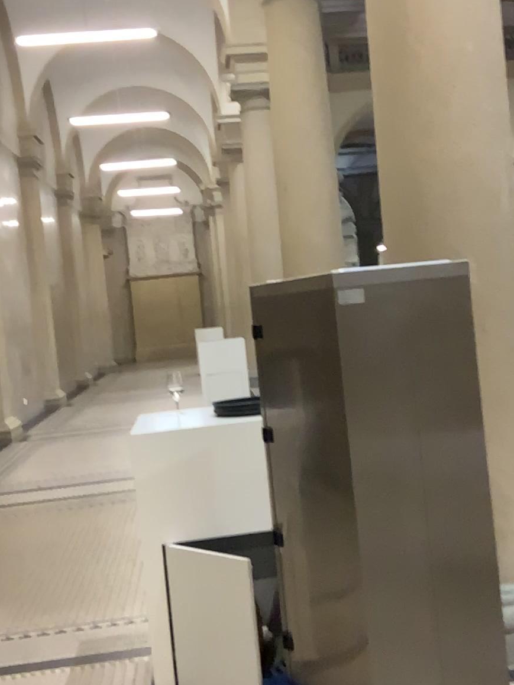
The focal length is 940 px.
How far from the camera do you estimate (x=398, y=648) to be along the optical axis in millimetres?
2457

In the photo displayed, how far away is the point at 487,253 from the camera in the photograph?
3560 mm

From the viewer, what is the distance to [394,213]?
358cm

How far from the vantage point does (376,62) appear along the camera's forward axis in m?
3.66

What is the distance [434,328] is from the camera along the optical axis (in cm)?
249

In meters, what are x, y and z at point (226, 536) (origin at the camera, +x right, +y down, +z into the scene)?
(-0.11, 0.69, 3.31)

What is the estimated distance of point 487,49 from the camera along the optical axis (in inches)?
137

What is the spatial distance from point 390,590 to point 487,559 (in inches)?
12.6

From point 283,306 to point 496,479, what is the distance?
1.32 meters

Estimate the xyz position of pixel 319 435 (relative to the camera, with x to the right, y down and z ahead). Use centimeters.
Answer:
(17, 26, 258)

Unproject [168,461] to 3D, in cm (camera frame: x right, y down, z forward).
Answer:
(-32, 43, 342)

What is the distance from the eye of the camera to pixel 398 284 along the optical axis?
2.47m

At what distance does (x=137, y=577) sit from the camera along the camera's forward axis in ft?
16.4

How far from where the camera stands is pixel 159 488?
3.44m
